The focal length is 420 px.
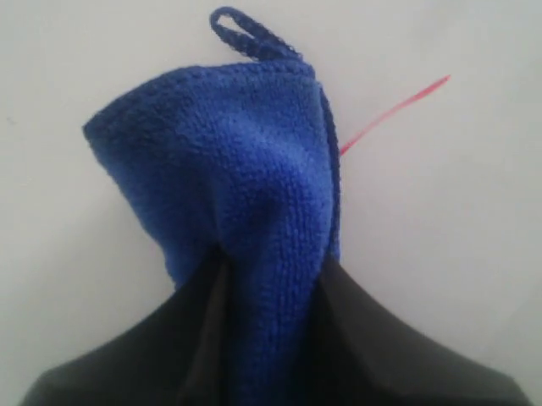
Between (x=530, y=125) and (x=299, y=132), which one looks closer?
(x=299, y=132)

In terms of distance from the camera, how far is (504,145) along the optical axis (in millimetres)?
137

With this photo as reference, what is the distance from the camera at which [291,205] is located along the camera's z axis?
0.099 meters

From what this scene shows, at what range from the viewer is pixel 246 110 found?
10.3cm

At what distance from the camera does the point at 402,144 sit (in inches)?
5.56

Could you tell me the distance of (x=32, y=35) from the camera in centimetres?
16.2

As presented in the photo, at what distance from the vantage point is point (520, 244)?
0.135 m

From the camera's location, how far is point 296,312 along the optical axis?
97 mm

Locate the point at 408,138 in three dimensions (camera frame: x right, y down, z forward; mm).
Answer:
(47, -16, 141)

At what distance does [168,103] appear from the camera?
0.101 meters

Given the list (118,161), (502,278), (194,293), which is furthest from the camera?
(502,278)

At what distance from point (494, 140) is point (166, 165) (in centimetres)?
10.5

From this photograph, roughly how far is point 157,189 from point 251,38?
0.229ft

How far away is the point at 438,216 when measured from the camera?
5.45 inches

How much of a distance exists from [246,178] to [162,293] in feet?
0.236

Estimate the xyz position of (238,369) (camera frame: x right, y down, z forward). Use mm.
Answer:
(-7, 44, 100)

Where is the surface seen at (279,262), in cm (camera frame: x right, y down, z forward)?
(0.2, 1.8, 9.8)

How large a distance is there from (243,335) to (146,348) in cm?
3.9

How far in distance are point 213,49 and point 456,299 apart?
12.0 centimetres

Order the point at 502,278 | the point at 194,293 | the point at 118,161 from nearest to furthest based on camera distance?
1. the point at 194,293
2. the point at 118,161
3. the point at 502,278

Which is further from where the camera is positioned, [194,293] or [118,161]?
[118,161]

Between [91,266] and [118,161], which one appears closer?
[118,161]

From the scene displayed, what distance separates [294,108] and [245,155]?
0.062 ft
